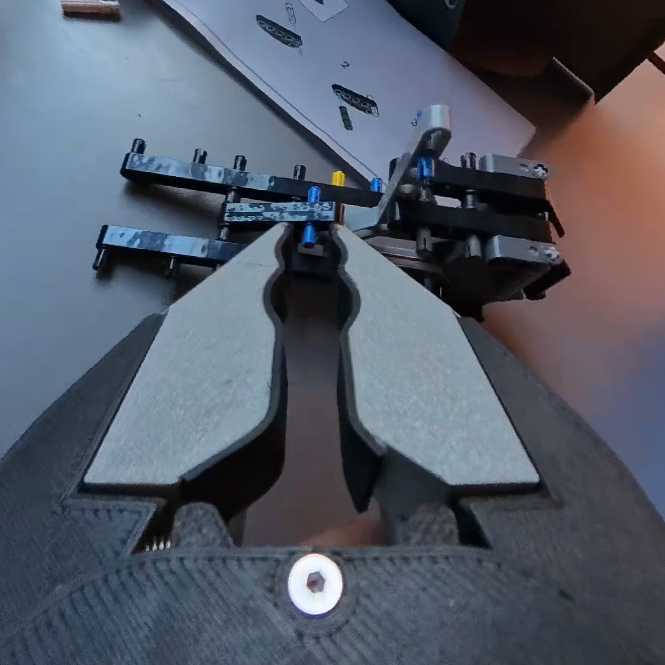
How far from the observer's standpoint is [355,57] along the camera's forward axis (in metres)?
0.232

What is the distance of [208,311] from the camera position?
0.315ft

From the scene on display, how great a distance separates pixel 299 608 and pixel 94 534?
28 millimetres

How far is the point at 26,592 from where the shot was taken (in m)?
0.055

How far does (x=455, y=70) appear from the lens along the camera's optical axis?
0.848ft

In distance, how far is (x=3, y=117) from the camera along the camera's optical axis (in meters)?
0.157

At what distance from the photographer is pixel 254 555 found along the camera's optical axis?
0.183 ft

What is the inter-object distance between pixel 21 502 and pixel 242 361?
3.8cm

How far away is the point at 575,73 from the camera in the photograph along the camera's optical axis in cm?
30.3

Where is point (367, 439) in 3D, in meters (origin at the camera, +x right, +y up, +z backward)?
(0.005, -0.015, -0.073)

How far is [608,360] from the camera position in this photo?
0.746 feet

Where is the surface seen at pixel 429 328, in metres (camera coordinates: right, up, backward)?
(0.020, 0.002, -0.094)

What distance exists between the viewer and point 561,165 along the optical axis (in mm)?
266

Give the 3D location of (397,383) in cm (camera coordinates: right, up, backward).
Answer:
(1.1, -0.8, -8.2)
